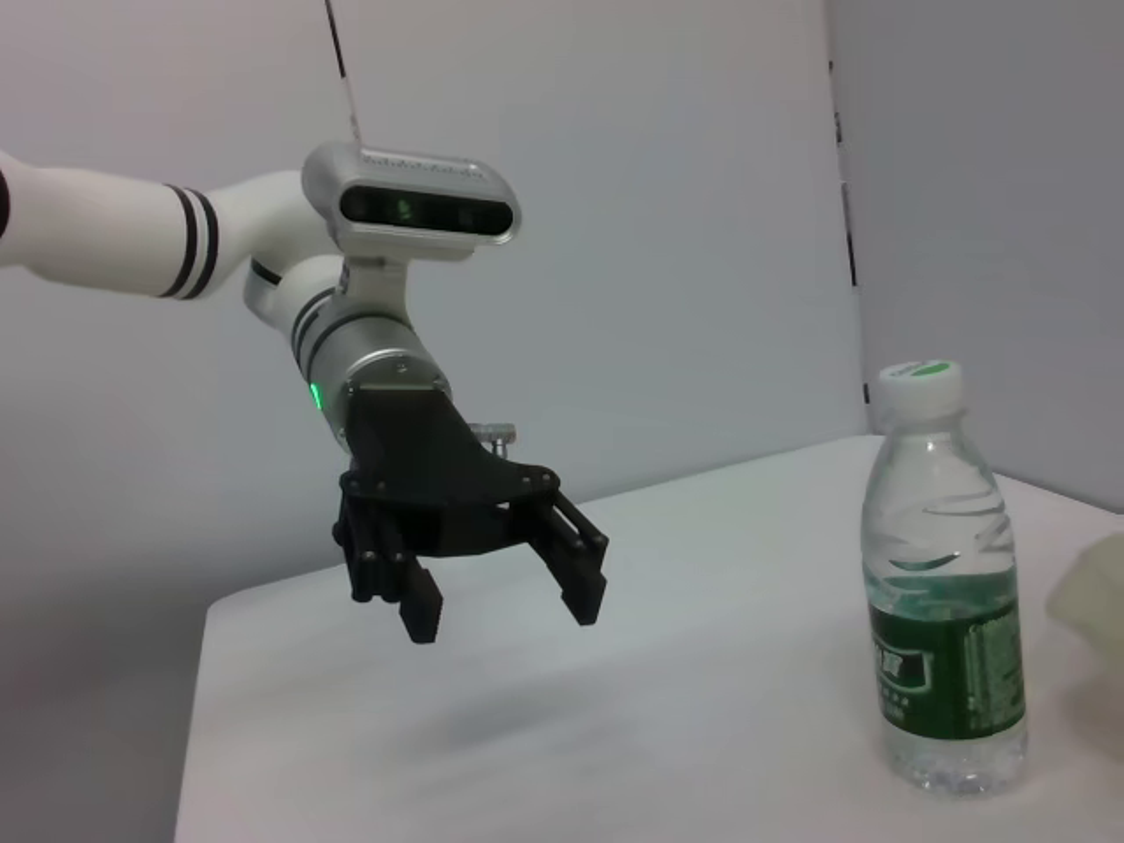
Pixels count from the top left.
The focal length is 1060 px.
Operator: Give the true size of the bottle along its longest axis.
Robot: about 18.2 cm
